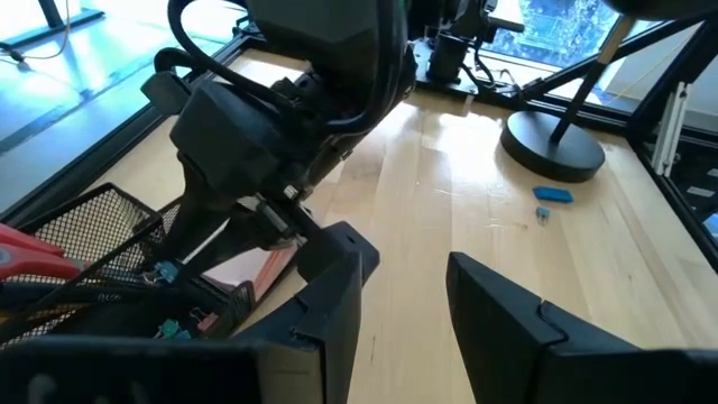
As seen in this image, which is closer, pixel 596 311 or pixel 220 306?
pixel 220 306

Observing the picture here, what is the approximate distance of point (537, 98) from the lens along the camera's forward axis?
63.4 centimetres

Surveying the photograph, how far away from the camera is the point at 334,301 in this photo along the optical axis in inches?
2.86

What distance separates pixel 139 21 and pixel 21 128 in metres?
1.38

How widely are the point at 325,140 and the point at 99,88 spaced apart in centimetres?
232.8

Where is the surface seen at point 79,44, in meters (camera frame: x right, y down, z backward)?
(-1.769, -1.008, -2.241)

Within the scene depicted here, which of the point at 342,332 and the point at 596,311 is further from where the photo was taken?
the point at 596,311

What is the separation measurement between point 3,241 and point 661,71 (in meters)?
0.89

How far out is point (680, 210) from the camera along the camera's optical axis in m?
0.51

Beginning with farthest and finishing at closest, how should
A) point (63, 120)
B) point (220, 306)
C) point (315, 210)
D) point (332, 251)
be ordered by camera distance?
point (63, 120)
point (315, 210)
point (220, 306)
point (332, 251)

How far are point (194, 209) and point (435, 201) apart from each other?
28.7 centimetres

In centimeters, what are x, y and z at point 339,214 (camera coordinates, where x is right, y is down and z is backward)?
(-2.5, 1.0, -39.4)

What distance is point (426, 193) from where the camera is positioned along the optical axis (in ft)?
1.46

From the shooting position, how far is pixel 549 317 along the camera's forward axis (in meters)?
0.07

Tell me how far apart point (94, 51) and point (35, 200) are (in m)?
2.52

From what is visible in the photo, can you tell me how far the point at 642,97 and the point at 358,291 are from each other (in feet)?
2.54

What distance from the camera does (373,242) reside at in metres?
0.37

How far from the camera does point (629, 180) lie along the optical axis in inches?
21.42

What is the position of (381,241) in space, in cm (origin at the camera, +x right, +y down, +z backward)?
(2.0, 3.7, -37.6)

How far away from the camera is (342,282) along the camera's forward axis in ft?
0.27

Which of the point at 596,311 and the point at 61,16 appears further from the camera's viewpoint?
the point at 61,16

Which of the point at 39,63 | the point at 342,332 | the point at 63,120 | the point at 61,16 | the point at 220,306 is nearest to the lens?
the point at 342,332

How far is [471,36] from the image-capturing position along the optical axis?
59.1 cm
